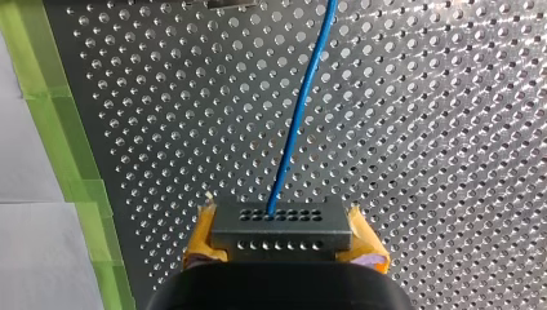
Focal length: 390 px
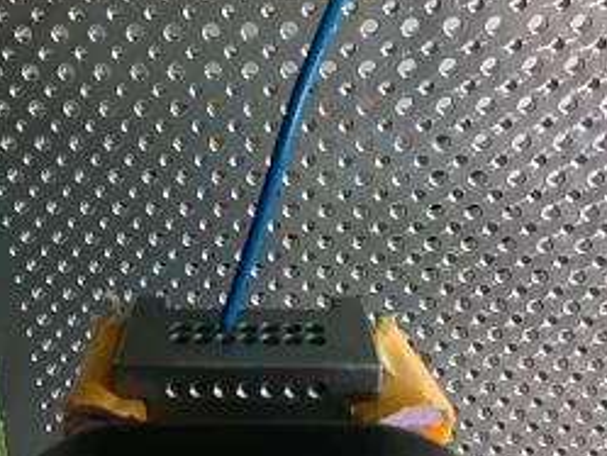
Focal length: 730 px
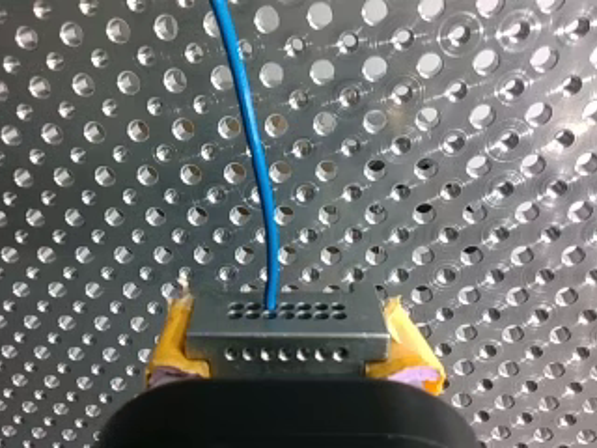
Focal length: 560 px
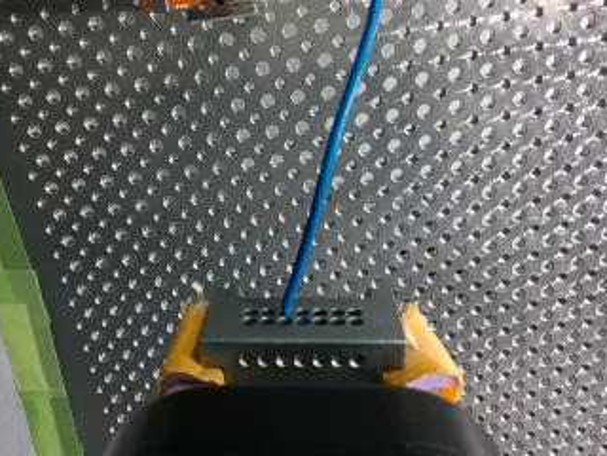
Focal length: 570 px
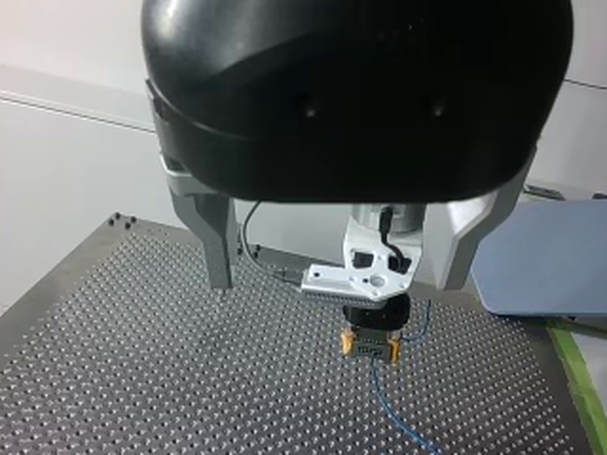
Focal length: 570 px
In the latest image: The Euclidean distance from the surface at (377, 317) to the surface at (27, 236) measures 124.1 cm.
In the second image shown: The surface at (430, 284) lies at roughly 43.6 cm from the camera.
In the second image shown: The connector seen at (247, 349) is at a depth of 12.5 cm.
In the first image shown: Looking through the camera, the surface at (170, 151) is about 41.1 cm away.
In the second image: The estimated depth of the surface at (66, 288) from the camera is 44.8 cm.
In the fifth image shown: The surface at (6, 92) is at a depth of 136.3 cm.
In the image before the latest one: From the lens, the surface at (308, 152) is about 38.6 cm away.
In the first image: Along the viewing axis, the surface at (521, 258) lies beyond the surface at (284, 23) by 8.4 cm.
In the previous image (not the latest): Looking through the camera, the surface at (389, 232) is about 40.5 cm away.
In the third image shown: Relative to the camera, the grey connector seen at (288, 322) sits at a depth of 12.5 cm.
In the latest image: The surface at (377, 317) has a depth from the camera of 61.6 cm.
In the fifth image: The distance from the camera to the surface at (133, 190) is 143.6 cm.
